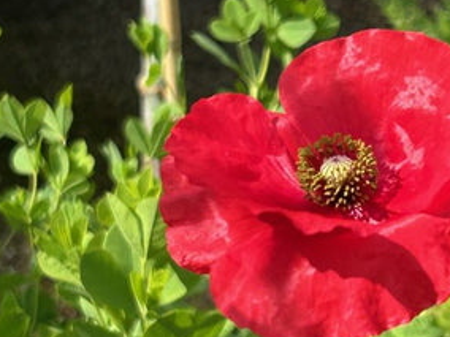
The range from the camera to the red poppy flower @ (343, 189) is 40.8 centimetres.
The estimated width of the ring of stamen is 1.8 centimetres.
